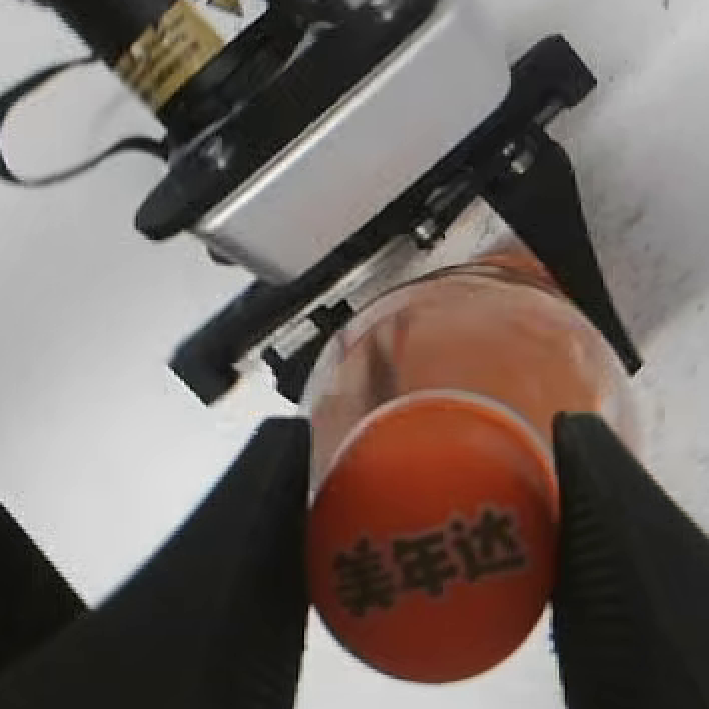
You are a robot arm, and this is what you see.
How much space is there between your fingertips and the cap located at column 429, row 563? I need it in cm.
around 2.2 centimeters
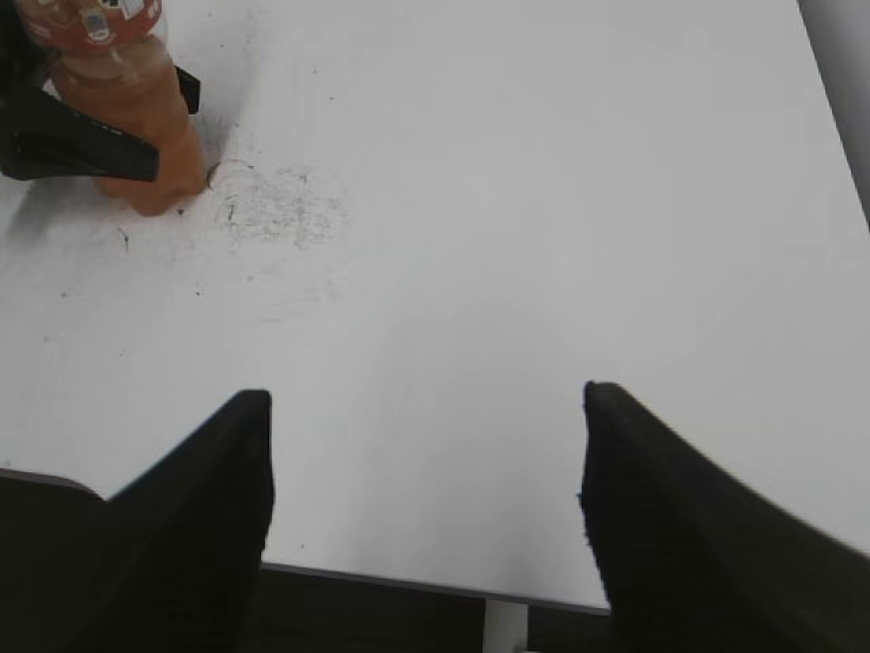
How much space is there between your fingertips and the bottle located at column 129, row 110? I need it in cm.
around 27.0 centimeters
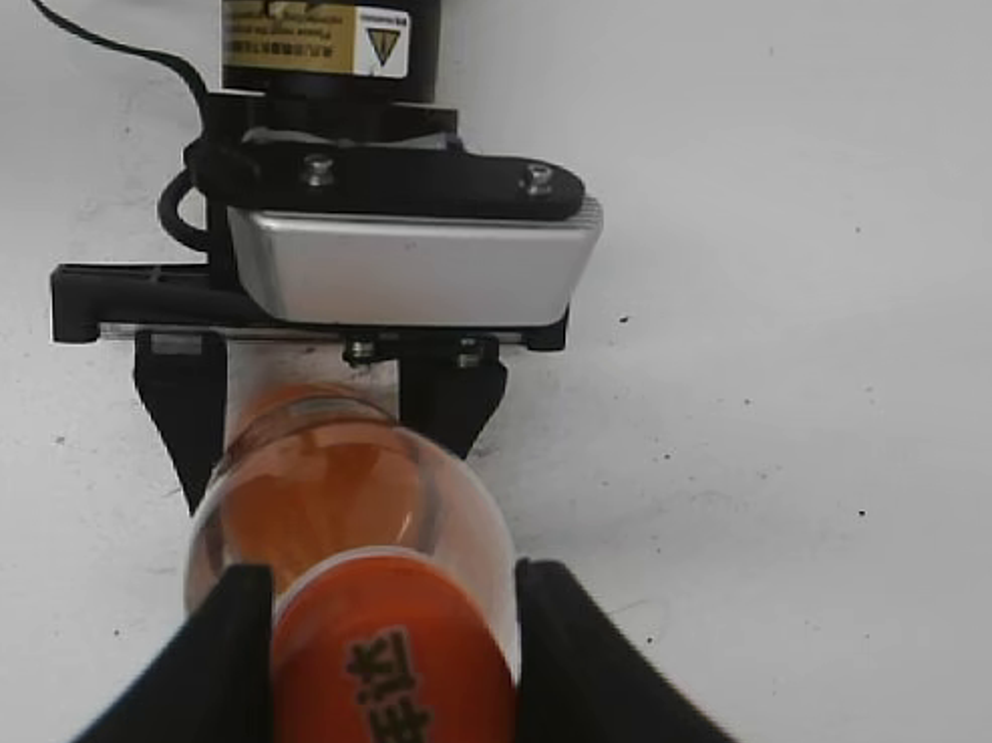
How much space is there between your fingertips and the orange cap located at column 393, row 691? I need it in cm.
around 1.9 centimeters
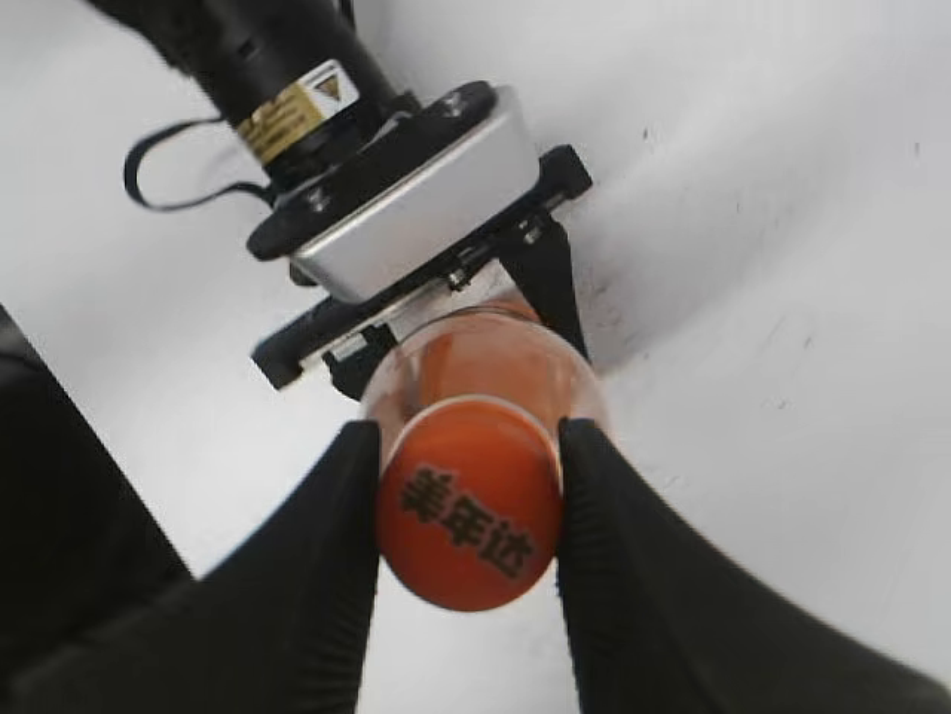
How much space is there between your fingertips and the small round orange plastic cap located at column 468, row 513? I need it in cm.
around 2.0 centimeters
